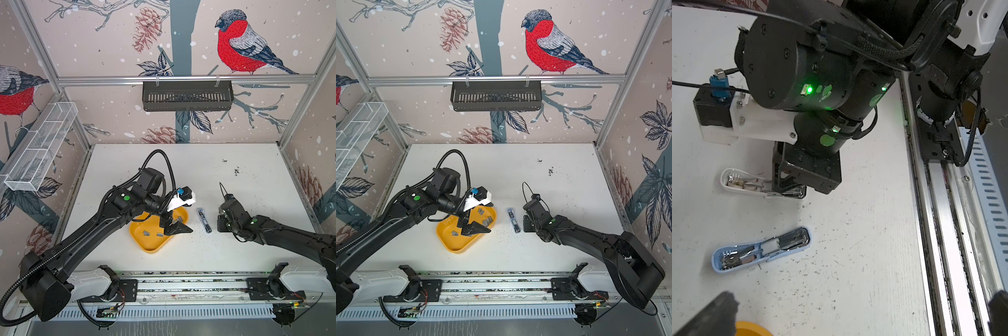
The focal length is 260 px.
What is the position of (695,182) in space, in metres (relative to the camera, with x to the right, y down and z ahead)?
(-0.200, 0.018, 0.383)

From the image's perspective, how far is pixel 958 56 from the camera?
0.329 m

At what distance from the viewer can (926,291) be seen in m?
0.325

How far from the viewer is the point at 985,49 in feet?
1.050

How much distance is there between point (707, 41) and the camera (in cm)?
52.6

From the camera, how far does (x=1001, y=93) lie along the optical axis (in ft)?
1.643

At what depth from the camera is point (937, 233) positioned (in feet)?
1.201

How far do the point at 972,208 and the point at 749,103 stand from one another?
0.334 metres

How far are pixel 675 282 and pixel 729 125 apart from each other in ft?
0.636

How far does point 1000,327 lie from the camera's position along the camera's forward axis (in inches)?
3.36

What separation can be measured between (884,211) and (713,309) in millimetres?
305

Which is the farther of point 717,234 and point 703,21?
point 703,21

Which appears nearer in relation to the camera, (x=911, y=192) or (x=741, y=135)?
(x=741, y=135)

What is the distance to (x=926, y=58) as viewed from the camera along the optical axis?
0.198 metres

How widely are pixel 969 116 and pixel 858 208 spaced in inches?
11.00

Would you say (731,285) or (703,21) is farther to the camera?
(703,21)

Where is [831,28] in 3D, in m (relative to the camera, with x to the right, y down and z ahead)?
(-0.004, -0.078, 0.152)

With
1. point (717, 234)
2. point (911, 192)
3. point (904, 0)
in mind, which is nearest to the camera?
point (904, 0)

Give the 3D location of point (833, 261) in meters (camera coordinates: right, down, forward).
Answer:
(-0.006, 0.111, 0.338)

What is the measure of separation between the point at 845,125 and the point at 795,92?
0.290ft

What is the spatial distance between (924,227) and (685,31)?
57.4 cm

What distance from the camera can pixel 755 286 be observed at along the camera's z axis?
12.67 inches

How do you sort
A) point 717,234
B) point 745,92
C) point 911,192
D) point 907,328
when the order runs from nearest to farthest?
point 745,92 → point 907,328 → point 717,234 → point 911,192
